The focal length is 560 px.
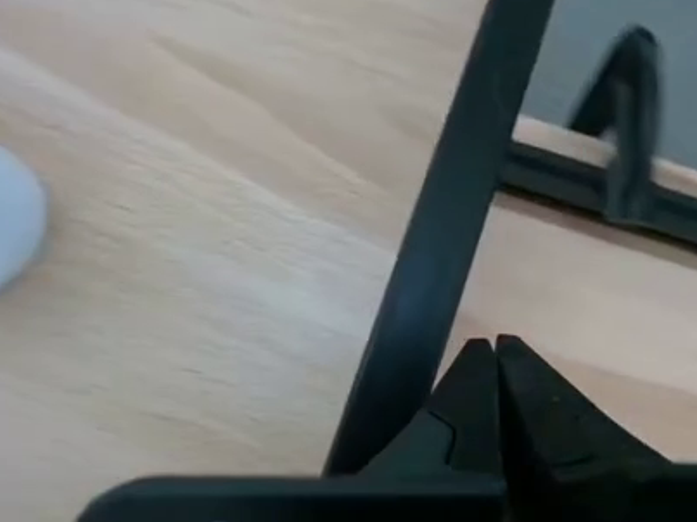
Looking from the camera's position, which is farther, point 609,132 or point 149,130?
point 149,130

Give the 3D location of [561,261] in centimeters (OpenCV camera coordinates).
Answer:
(10.2, 0.0, 25.7)

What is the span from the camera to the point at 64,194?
292 mm

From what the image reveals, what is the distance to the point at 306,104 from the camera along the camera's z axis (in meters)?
0.291

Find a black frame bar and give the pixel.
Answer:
(441, 213)

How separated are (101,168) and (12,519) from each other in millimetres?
160

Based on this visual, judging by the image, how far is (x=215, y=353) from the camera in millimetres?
265

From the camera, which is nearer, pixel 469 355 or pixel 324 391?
pixel 469 355

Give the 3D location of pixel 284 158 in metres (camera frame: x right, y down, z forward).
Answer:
(-0.030, -0.051, 0.285)

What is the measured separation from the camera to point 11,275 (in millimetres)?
285

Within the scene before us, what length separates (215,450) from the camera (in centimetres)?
25.4

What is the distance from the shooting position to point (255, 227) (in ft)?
0.912

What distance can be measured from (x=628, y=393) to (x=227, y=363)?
0.601 ft

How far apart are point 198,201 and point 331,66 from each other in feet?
0.315

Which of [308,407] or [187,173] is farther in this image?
[187,173]

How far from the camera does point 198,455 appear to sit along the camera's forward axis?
0.835 feet

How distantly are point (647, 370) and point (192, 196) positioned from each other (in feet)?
0.759

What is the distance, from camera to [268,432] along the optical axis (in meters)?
0.253
